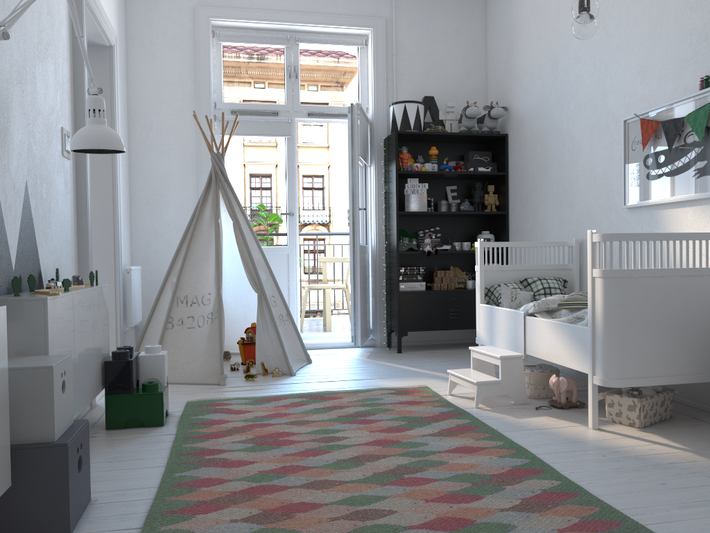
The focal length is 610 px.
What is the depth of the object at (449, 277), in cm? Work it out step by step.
Opposite edges: (431, 284), (472, 280)
Physical span: about 33.1 cm
Span in the image = sqrt((472 - 431)^2 + (284 - 280)^2) = 41 px
Distance = focal length * physical span / span in the image = 610 * 33.1 / 41 = 492.5 cm
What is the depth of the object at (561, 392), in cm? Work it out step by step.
Opposite edges: (548, 402), (584, 402)
Physical span: about 17.4 cm
Span in the image = 584 - 548 = 36 px
Distance = focal length * physical span / span in the image = 610 * 17.4 / 36 = 294.8 cm
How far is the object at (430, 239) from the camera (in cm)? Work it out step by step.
Opposite edges: (431, 227), (431, 251)
Physical span: about 19.0 cm
Span in the image = 251 - 227 = 24 px
Distance = focal length * physical span / span in the image = 610 * 19.0 / 24 = 482.9 cm
